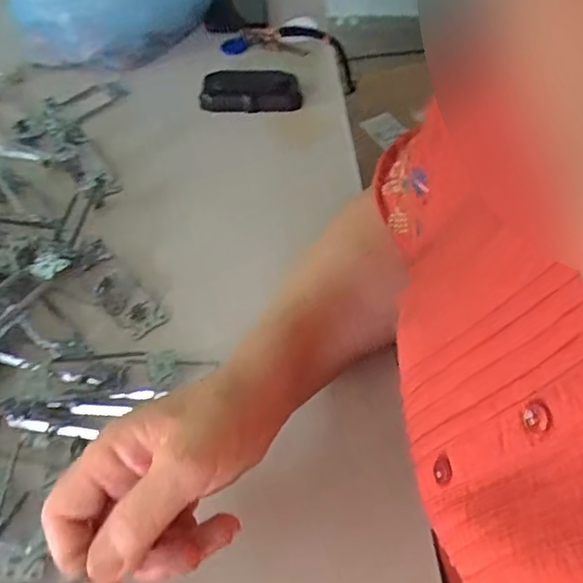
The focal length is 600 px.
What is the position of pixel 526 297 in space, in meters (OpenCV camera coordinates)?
(0.104, 0.003, 0.265)

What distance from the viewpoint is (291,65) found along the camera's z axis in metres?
0.673

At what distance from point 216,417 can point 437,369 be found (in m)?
0.115

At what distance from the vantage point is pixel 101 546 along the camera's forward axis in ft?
0.914

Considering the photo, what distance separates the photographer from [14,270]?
467 millimetres

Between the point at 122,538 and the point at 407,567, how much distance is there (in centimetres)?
18.5

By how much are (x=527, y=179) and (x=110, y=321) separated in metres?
0.454

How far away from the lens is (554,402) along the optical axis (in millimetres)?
257

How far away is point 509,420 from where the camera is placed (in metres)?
0.272

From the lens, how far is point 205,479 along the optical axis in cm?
29.0

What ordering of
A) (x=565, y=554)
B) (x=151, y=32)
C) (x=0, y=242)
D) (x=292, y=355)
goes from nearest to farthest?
1. (x=565, y=554)
2. (x=292, y=355)
3. (x=0, y=242)
4. (x=151, y=32)

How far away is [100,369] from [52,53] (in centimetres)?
42.7

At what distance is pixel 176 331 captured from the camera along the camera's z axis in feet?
1.519

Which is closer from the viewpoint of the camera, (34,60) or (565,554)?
(565,554)

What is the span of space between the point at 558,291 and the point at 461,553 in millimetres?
133

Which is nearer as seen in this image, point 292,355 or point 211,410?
point 211,410

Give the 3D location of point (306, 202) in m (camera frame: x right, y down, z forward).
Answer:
(0.015, -0.087, 0.587)

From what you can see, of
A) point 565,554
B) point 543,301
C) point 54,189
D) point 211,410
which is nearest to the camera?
point 565,554

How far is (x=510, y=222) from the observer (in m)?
0.275

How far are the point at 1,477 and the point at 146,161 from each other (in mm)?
327

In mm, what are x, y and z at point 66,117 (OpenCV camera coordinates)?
(-236, -182, 627)

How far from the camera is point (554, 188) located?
667mm

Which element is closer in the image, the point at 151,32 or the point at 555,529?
the point at 555,529
